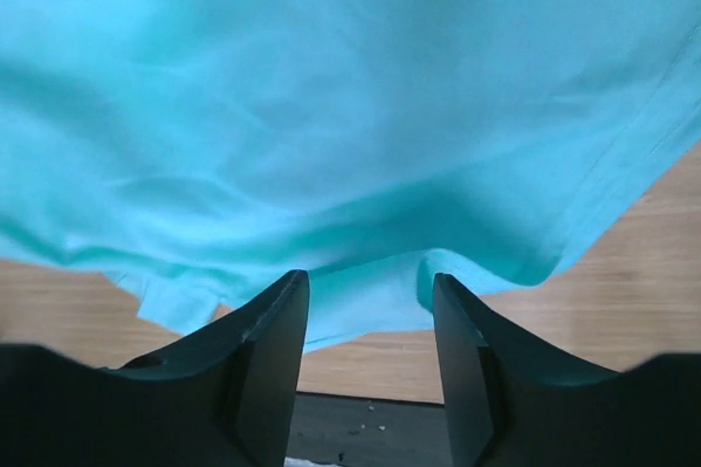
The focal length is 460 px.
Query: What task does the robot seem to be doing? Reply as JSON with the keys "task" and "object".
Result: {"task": "handling cloth, possibly folding or straightening it", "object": "cloth"}
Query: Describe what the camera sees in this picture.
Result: A large piece of bright fabric is spread over a surface with a wood-grain look, with some folds and a curled edge near the bottom. Two dark gripper fingers reach in from the lower corners. Between them, at the bottom, is a dark strip with a few small specks on it.
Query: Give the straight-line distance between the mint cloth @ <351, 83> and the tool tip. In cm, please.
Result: About 10.3 cm from the mint cloth @ <351, 83>.
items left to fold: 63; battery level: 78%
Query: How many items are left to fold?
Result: 63 items
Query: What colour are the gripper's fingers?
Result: The gripper's fingers are black.
